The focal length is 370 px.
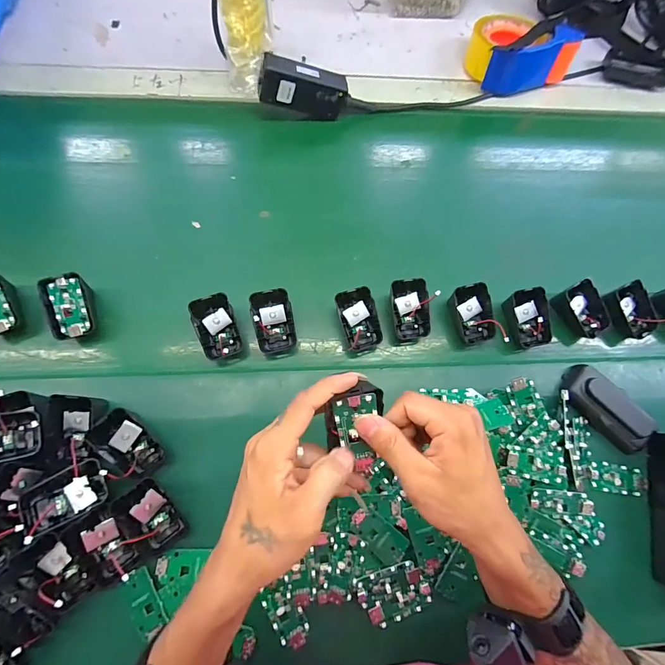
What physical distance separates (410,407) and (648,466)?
0.357 metres

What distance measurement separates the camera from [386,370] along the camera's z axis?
429 millimetres

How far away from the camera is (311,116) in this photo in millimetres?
525

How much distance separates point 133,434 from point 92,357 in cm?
11.1

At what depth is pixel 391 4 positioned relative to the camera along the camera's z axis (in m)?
0.620

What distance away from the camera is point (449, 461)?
241mm

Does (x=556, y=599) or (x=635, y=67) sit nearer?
(x=556, y=599)

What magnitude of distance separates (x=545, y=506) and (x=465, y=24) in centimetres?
74.3

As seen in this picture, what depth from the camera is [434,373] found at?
0.424 metres

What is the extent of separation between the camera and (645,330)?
0.456m

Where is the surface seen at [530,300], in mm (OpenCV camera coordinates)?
(241, -38, 437)

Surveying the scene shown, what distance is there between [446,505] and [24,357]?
0.462m

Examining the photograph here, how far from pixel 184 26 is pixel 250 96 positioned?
182mm

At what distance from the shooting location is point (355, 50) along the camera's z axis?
1.913 feet

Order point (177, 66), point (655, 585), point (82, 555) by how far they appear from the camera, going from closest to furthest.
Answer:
1. point (82, 555)
2. point (655, 585)
3. point (177, 66)

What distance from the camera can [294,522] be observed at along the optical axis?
22.1 cm

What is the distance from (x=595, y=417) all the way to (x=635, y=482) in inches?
3.40

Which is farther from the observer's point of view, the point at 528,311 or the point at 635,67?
the point at 635,67

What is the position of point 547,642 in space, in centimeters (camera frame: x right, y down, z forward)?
(15.7, 22.5, 26.3)

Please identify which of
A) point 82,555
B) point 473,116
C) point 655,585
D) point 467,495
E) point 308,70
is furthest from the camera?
point 473,116

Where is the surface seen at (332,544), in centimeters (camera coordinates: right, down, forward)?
(0.1, 21.3, 37.1)

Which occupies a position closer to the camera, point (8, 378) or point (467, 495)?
point (467, 495)

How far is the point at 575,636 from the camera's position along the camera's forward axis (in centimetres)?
25.4
